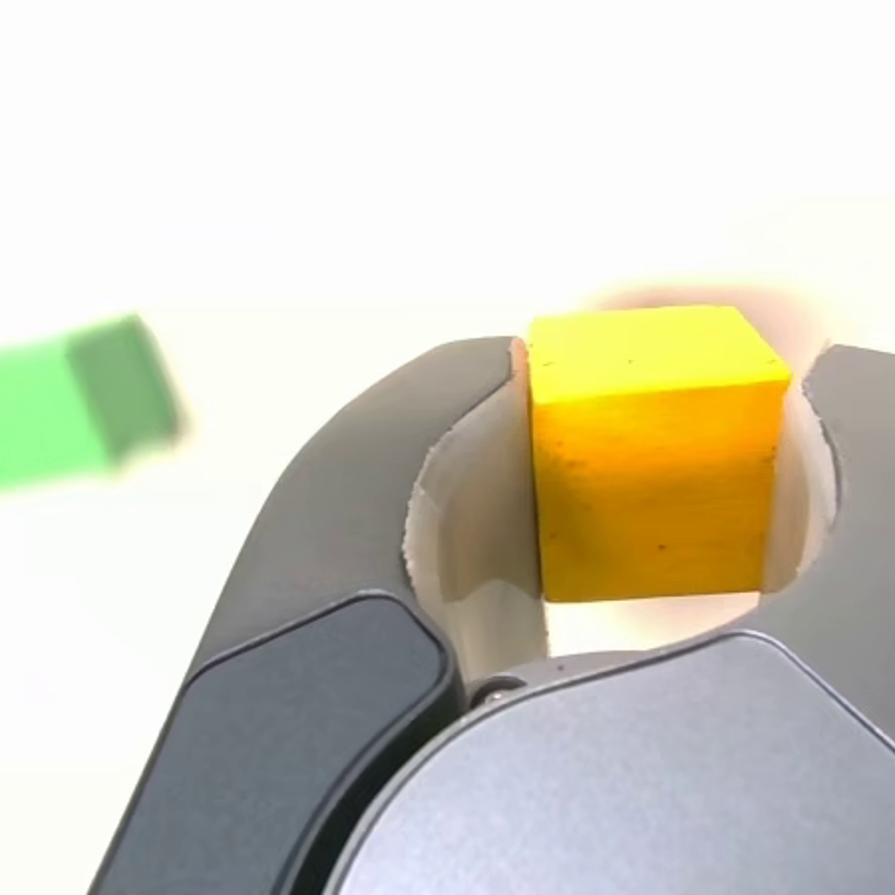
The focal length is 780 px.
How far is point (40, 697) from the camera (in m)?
0.271
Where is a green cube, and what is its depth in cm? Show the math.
Position in the image: (62, 406)
Edges: (37, 344), (72, 475)
Apparent size = sqrt((72 - 37)^2 + (475 - 344)^2) = 136 px
Actual size: about 3.4 cm
Depth = focal length * actual size / apparent size = 780 * 3.4 / 136 = 19.5 cm
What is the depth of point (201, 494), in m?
0.243
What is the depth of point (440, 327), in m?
0.225
